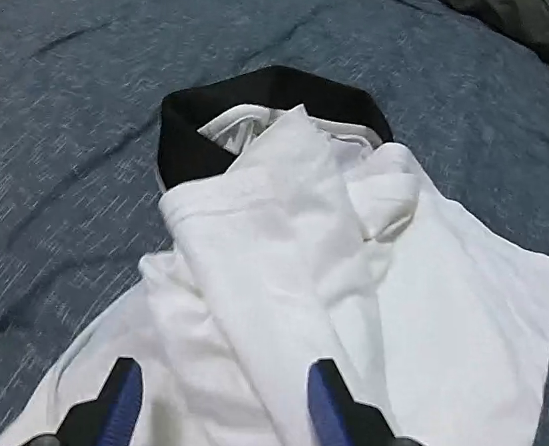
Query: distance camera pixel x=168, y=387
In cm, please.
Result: Looks like 15.4 cm.
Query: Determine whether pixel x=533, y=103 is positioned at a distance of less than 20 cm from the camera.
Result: No.
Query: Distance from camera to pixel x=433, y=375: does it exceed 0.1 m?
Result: Yes.
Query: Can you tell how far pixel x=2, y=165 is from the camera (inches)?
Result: Close to 9.1 in.
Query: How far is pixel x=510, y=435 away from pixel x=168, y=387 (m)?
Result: About 0.171 m.
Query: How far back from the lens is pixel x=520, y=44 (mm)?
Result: It's 602 mm away.
